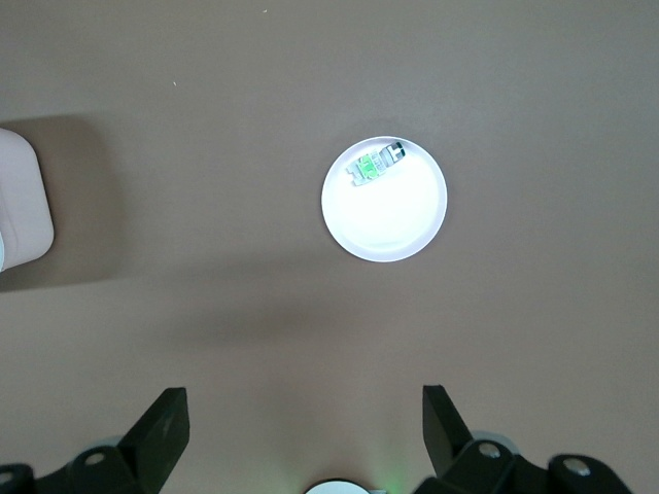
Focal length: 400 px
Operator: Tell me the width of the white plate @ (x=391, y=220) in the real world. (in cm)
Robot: 18.6 cm
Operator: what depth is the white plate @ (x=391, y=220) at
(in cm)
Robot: 60.5 cm
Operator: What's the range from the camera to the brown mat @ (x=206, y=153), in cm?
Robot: 59.9 cm
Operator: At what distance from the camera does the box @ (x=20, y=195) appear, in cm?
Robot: 54.4 cm
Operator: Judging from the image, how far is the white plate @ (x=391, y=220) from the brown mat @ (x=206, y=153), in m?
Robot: 0.297 m
